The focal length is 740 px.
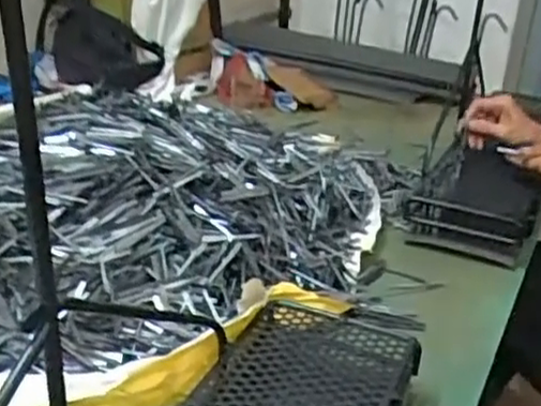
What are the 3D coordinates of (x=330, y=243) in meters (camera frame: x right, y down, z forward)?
(0.077, 0.052, 0.943)

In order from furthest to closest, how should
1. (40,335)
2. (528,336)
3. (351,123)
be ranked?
(351,123), (528,336), (40,335)

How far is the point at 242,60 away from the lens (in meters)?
1.70

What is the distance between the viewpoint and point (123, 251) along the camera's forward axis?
2.770 feet

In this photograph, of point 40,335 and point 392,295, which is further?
point 392,295

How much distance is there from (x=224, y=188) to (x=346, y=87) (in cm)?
81.5

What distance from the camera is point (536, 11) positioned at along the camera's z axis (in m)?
2.42

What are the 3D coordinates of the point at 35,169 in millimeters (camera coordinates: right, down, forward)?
(-118, -17, 369)

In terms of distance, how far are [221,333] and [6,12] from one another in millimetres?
364

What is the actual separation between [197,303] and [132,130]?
0.31 metres

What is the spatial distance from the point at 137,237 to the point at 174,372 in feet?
0.84

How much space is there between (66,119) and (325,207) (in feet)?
1.20

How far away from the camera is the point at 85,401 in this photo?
24.19 inches

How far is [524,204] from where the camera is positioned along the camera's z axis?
3.169ft

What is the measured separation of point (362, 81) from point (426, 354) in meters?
1.06

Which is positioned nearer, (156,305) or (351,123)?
(156,305)

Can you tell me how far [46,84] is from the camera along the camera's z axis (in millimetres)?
1510

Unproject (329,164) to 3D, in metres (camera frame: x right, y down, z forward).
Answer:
(0.089, -0.058, 1.107)

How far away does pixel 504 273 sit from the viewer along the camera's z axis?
3.081 ft

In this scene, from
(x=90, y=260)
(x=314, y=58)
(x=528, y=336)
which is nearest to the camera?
(x=90, y=260)

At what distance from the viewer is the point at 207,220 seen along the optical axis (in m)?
0.88

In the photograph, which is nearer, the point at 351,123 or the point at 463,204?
the point at 463,204

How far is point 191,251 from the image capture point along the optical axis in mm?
828
